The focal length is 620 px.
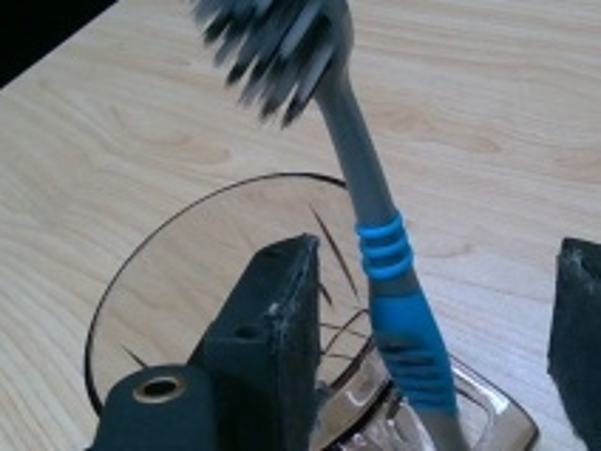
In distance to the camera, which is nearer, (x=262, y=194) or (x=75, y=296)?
(x=262, y=194)

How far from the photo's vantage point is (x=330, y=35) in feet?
0.24

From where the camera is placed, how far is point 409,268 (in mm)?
102

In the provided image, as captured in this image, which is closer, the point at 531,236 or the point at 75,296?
the point at 531,236

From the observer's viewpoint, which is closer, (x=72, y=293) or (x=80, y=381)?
(x=80, y=381)

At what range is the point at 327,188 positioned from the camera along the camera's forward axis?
16.2 cm

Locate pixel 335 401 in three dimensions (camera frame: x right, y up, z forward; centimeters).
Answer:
(0.7, -3.5, 12.2)

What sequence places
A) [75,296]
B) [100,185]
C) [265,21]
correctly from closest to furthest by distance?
[265,21], [75,296], [100,185]

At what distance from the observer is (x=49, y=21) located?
0.66 metres

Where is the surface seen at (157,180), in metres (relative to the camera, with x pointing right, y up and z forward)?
(-0.082, 0.026, 0.380)

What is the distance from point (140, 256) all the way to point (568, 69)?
243mm

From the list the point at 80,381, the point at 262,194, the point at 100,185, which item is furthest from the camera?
the point at 100,185

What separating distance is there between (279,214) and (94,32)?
1.510 ft

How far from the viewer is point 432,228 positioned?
0.885 feet

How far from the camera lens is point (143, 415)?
0.07 m

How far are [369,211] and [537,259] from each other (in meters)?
0.18

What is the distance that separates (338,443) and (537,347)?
116 millimetres

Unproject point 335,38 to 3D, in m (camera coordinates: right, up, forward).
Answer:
(0.005, 0.022, 0.076)

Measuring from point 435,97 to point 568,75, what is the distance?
2.74 inches

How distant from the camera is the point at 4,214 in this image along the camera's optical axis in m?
0.42

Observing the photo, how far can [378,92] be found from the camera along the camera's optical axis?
1.168 feet

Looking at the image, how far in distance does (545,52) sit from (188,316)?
0.809 ft

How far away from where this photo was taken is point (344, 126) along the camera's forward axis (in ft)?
0.26
